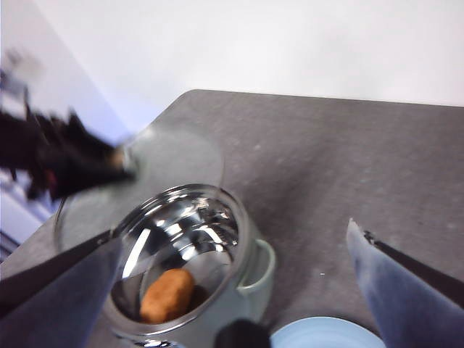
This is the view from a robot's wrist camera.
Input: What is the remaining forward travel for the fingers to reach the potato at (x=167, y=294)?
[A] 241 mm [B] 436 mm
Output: A
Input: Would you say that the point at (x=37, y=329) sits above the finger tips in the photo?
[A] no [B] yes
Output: A
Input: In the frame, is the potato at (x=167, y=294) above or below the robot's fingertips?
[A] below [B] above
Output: A
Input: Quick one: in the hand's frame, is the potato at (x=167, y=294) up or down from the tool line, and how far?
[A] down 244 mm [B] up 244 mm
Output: A
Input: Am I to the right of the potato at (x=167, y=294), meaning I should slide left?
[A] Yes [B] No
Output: A
